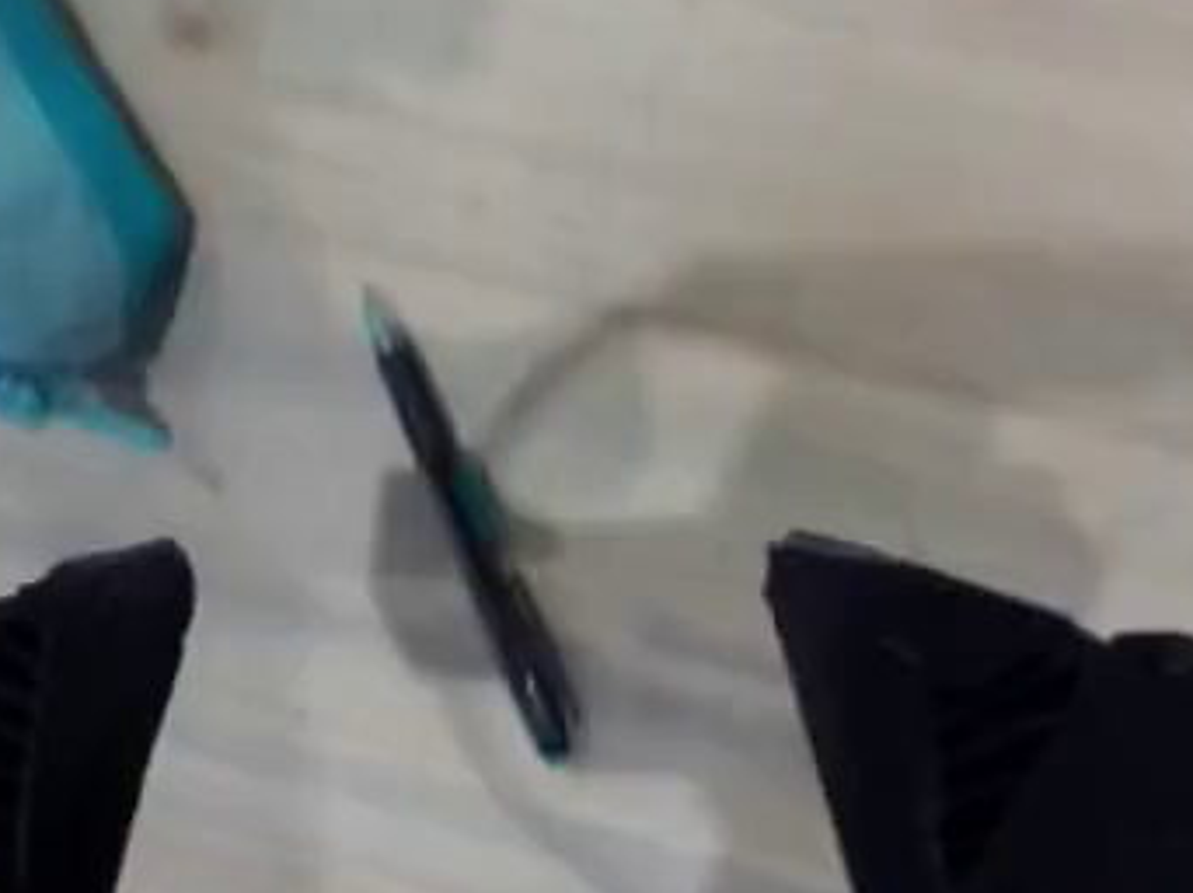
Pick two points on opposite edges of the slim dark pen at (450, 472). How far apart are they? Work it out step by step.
Actual size ≈ 14.2 cm
Endpoints: (376, 294), (569, 754)
Size in the image = √((569 - 376)² + (754 - 294)²) = 499 px
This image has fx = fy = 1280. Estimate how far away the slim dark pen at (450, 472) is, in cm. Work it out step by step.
Distance = focal length · actual size / size in the image = 1280 · 14.2 / 499 = 36.4 cm
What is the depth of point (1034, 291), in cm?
33.7
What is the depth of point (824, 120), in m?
0.34
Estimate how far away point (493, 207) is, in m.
0.35
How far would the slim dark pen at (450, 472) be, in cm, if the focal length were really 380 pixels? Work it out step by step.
Distance = focal length · actual size / size in the image = 380 · 14.2 / 499 = 10.8 cm
